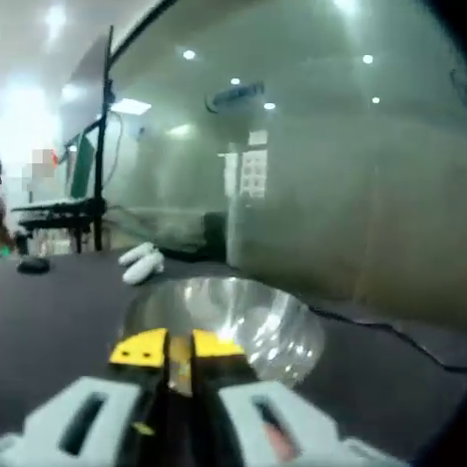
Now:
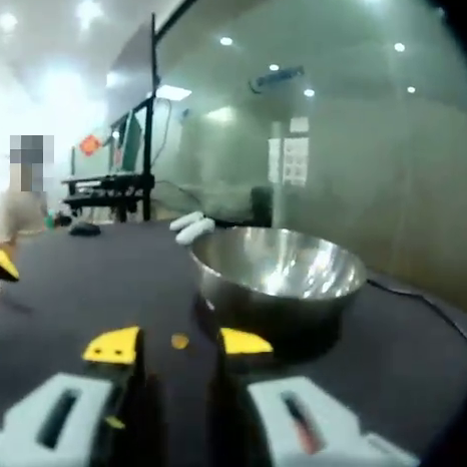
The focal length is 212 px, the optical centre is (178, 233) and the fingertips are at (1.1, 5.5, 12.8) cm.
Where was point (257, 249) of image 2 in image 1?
[200, 303]
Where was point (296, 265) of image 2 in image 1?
[245, 323]
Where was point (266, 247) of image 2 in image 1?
[211, 301]
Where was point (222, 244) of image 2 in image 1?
[162, 298]
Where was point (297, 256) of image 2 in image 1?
[246, 314]
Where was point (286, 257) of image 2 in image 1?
[234, 308]
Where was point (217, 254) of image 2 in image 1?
[157, 309]
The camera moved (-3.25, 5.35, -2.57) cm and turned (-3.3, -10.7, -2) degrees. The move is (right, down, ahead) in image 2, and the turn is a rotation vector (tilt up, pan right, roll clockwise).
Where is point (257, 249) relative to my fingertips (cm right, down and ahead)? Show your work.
Same point in image 1: (200, 303)
Lens distortion: small
With the camera's turn undone = (200, 303) rotated by (3.3, 10.7, 2) degrees = (238, 293)
Disparity in y = 293 - 249 = 44 px
Pixels from centre = 293 - 233 = 60 px
Depth = (focal length × move down - pixels from centre × move ahead) / disparity = (212 × 5.35 - 60 × (-2.57)) / 44 = (1134.2 - (-154.2)) / 44 = 1288.4 / 44 = 29.3 cm
Right of the camera ≈ 11.4 cm
Down from the camera ≈ 2.3 cm
From the fingertips = (right, down, depth) - fingertips = (11.4, 2.3, 29.3) - (1.1, 5.5, 12.8) = (10.3, -3.2, 16.5) cm
Between the fingers? no
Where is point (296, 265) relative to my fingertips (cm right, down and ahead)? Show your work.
Same point in image 1: (245, 323)
Lens distortion: too large to triangulate
Depth ≈ 25.4 cm
Right of the camera ≈ 16.0 cm
Down from the camera ≈ 4.3 cm
From the fingertips = (right, down, depth) - fingertips = (16.0, 4.3, 25.4) - (1.1, 5.5, 12.8) = (14.9, -1.2, 12.6) cm
Between the fingers? no
